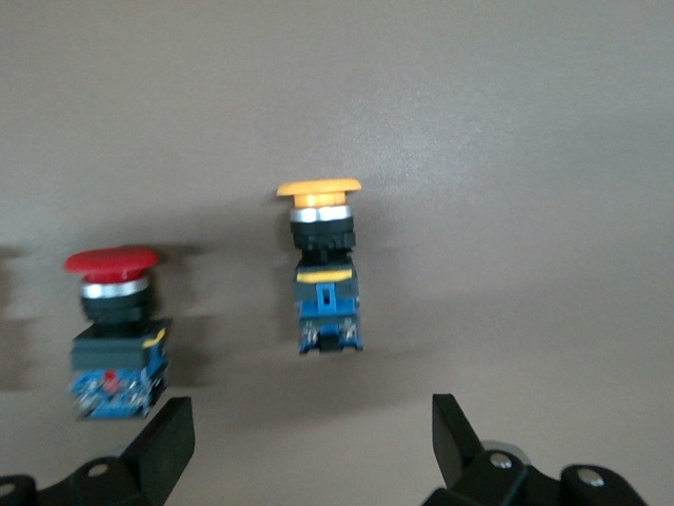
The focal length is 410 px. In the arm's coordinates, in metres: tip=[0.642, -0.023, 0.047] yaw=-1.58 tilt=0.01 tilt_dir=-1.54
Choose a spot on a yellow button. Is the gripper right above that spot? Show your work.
Yellow button: at (321, 277)
Where the gripper would land: (317, 352)
Error right in the image ≈ 0.004 m
Error up in the image ≈ 0.047 m
Image right, in the arm's axes = (cos(yaw), sin(yaw)) = (cos(-1.58), sin(-1.58)) = (-0.009, -1.000)
Image up, in the arm's axes = (-sin(yaw), cos(yaw)) = (1.000, -0.009)
Move = error right × image right + error up × image up = 0.004 × (-0.009, -1.000) + 0.047 × (1.000, -0.009) = (0.047, -0.004) m
Goal = tip + move = (0.642, -0.023) + (0.047, -0.004) = (0.689, -0.027) m
Distance to move = √(0.047² + (-0.004)²) = 0.047 m
Lined up (within 0.02 m)? 0.047 ≥ 0.02, so no
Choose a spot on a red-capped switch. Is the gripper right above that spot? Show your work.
Red-capped switch: at (111, 315)
Where the gripper would land: (317, 352)
Error right in the image ≈ -0.094 m
Error up in the image ≈ 0.030 m
Image right, in the arm's axes = (cos(yaw), sin(yaw)) = (cos(-1.58), sin(-1.58)) = (-0.009, -1.000)
Image up, in the arm's axes = (-sin(yaw), cos(yaw)) = (1.000, -0.009)
Move = error right × image right + error up × image up = -0.094 × (-0.009, -1.000) + 0.030 × (1.000, -0.009) = (0.031, 0.094) m
Goal = tip + move = (0.642, -0.023) + (0.031, 0.094) = (0.673, 0.071) m
Distance to move = √(0.031² + 0.094²) = 0.099 m
Lined up (within 0.02 m)? 0.099 ≥ 0.02, so no
